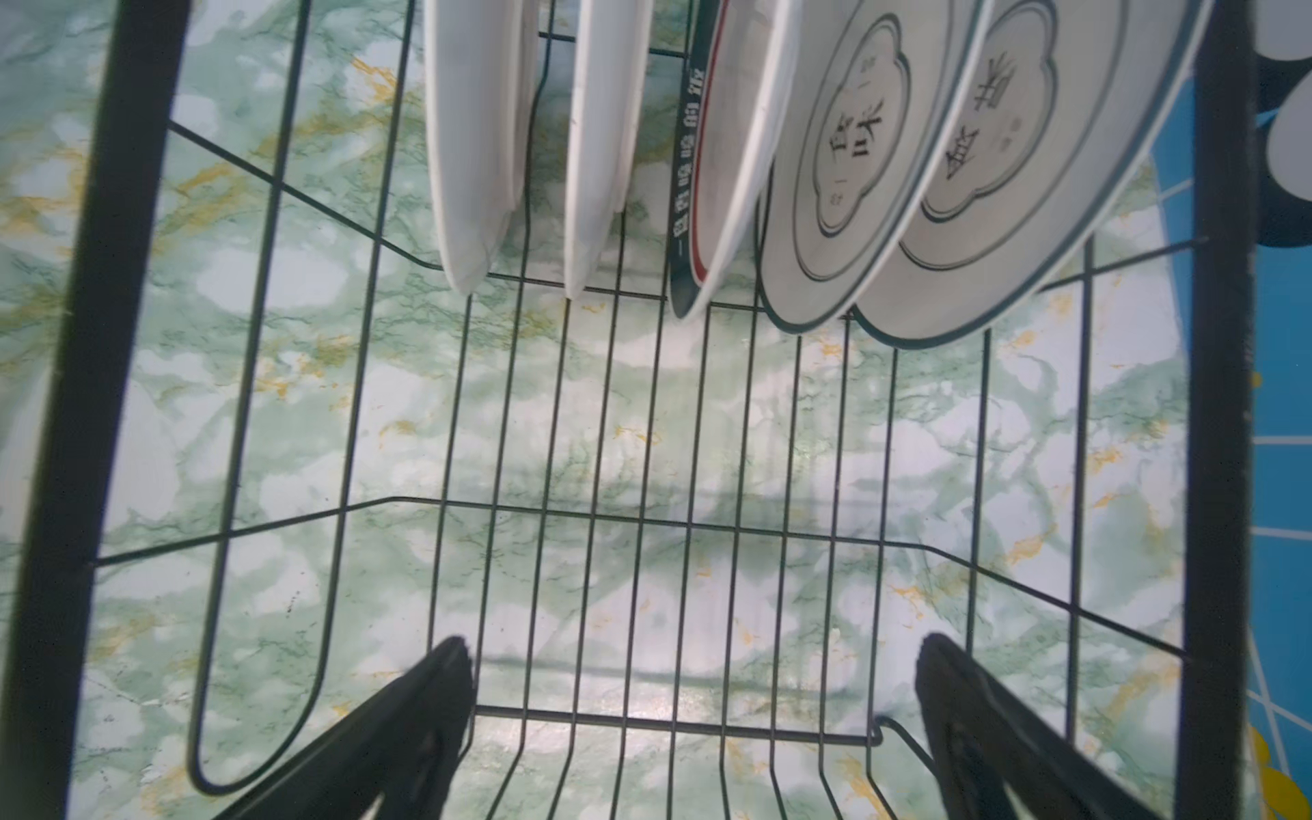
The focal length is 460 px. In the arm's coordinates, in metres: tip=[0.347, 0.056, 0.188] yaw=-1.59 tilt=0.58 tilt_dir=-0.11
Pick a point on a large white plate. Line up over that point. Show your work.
Large white plate: pixel (485, 121)
Going straight down, the gripper lands at: (667, 530)
Gap right in the image: about -0.067 m
Gap up in the image: about 0.149 m
Image right, in the arm's axes = (cos(yaw), sin(yaw)) = (cos(-1.59), sin(-1.59)) = (-0.019, -1.000)
Image up, in the arm's axes = (-sin(yaw), cos(yaw)) = (1.000, -0.019)
Move = gap right * image right + gap up * image up = -0.067 * (-0.019, -1.000) + 0.149 * (1.000, -0.019) = (0.150, 0.064) m
Target = tip + move = (0.347, 0.056) + (0.150, 0.064) = (0.497, 0.120) m
Distance to move = sqrt(0.150^2 + 0.064^2) = 0.163 m
Lined up before the move (within 0.02 m)? 0.163 >= 0.02, so no
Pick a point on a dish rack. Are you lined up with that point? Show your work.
Dish rack: pixel (680, 476)
Going straight down, the gripper lands at: (667, 530)
Gap right in the image: about 0.008 m
Gap up in the image: about 0.029 m
Image right, in the arm's axes = (cos(yaw), sin(yaw)) = (cos(-1.59), sin(-1.59)) = (-0.019, -1.000)
Image up, in the arm's axes = (-sin(yaw), cos(yaw)) = (1.000, -0.019)
Move = gap right * image right + gap up * image up = 0.008 * (-0.019, -1.000) + 0.029 * (1.000, -0.019) = (0.029, -0.009) m
Target = tip + move = (0.347, 0.056) + (0.029, -0.009) = (0.376, 0.047) m
Distance to move = sqrt(0.029^2 + (-0.009)^2) = 0.030 m
Lined up (within 0.02 m)? 0.030 >= 0.02, so no
